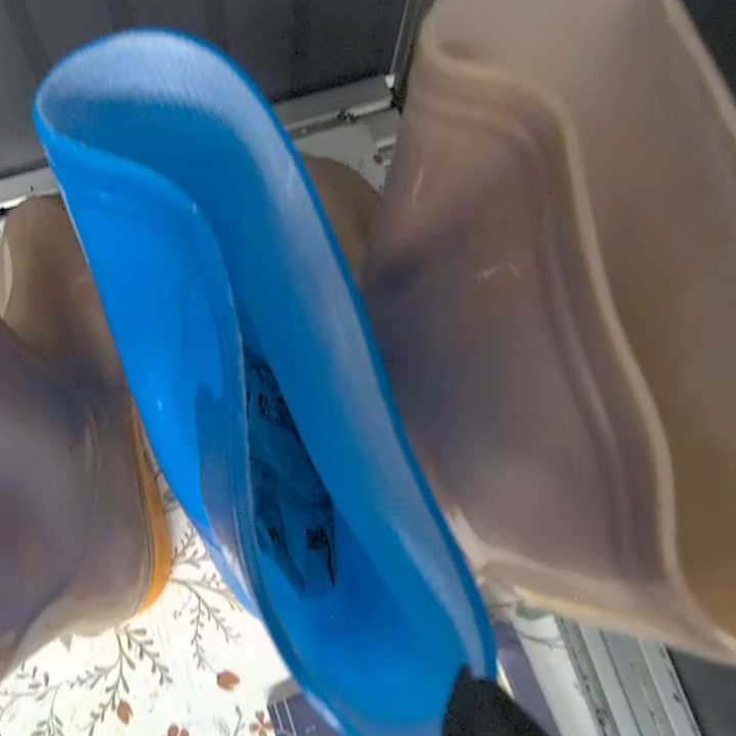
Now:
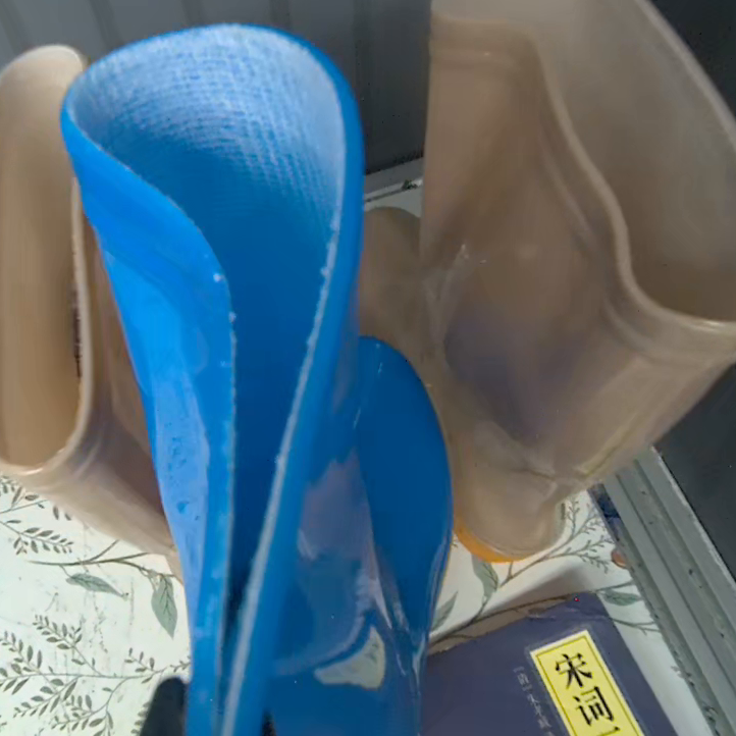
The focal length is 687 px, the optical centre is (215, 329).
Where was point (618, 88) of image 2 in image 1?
[652, 180]
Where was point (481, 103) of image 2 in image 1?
[470, 165]
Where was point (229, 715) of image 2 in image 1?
moved
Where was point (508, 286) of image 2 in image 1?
[477, 396]
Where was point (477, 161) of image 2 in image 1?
[452, 222]
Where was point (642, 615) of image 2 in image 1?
[552, 628]
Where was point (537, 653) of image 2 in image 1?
hidden
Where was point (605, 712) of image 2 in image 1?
out of view
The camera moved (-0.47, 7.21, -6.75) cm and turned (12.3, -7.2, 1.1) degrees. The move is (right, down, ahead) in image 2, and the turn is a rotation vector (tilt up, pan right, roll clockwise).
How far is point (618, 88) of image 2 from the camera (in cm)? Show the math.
Same point in image 1: (652, 180)
Lens distortion: small, but non-square pixels can throw off triangulation
Depth by eye: about 22.4 cm
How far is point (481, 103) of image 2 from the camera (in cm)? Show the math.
Same point in image 1: (470, 165)
Lens distortion: small, but non-square pixels can throw off triangulation
Depth by eye: about 24.6 cm
